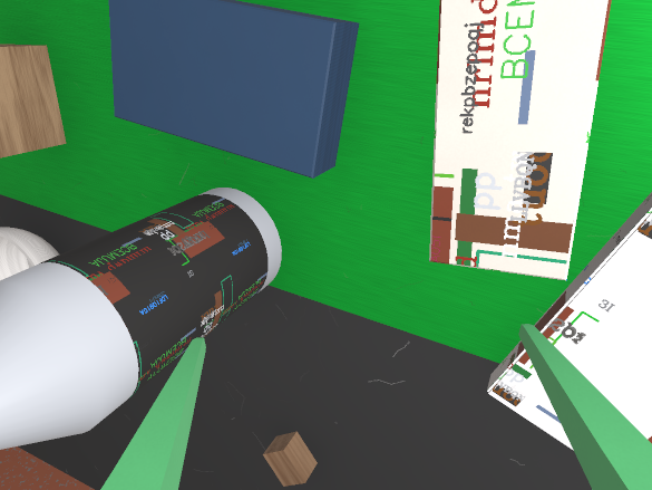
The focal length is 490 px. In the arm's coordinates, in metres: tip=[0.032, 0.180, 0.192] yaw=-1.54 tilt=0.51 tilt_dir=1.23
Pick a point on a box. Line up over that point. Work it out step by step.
Box: pixel (514, 119)
Going straight down, the gripper lands at: (432, 237)
Offset right in the image ≈ 0.036 m
Offset up in the image ≈ 0.065 m
Image right, in the arm's axes = (cos(yaw), sin(yaw)) = (cos(-1.54), sin(-1.54)) = (0.031, -1.000)
Image up, in the arm's axes = (-sin(yaw), cos(yaw)) = (1.000, 0.031)
Move = offset right × image right + offset up × image up = 0.036 × (0.031, -1.000) + 0.065 × (1.000, 0.031) = (0.066, -0.034) m
New position = tip + move = (0.032, 0.180) + (0.066, -0.034) = (0.098, 0.146) m
Length of the move = √(0.066² + (-0.034)²) = 0.074 m
Lined up before moving (within 0.02 m)? 0.074 ≥ 0.02, so no
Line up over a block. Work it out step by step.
Block: pixel (290, 459)
Going straight down, the gripper lands at: (432, 237)
Offset right in the image ≈ -0.081 m
Offset up in the image ≈ -0.162 m
Image right, in the arm's axes = (cos(yaw), sin(yaw)) = (cos(-1.54), sin(-1.54)) = (0.031, -1.000)
Image up, in the arm's axes = (-sin(yaw), cos(yaw)) = (1.000, 0.031)
Move = offset right × image right + offset up × image up = -0.081 × (0.031, -1.000) + (-0.162) × (1.000, 0.031) = (-0.165, 0.076) m
New position = tip + move = (0.032, 0.180) + (-0.165, 0.076) = (-0.133, 0.256) m
Length of the move = √((-0.165)² + 0.076²) = 0.182 m
Lined up before moving (within 0.02 m)? 0.182 ≥ 0.02, so no
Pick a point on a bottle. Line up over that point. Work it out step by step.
Bottle: pixel (105, 319)
Going straight down, the gripper lands at: (432, 237)
Offset right in the image ≈ -0.090 m
Offset up in the image ≈ 0.000 m
Image right, in the arm's axes = (cos(yaw), sin(yaw)) = (cos(-1.54), sin(-1.54)) = (0.031, -1.000)
Image up, in the arm's axes = (-sin(yaw), cos(yaw)) = (1.000, 0.031)
Move = offset right × image right + offset up × image up = -0.090 × (0.031, -1.000) + 0.000 × (1.000, 0.031) = (-0.003, 0.090) m
New position = tip + move = (0.032, 0.180) + (-0.003, 0.090) = (0.029, 0.270) m
Length of the move = √((-0.003)² + 0.090²) = 0.090 m
Lined up before moving (within 0.02 m)? 0.090 ≥ 0.02, so no
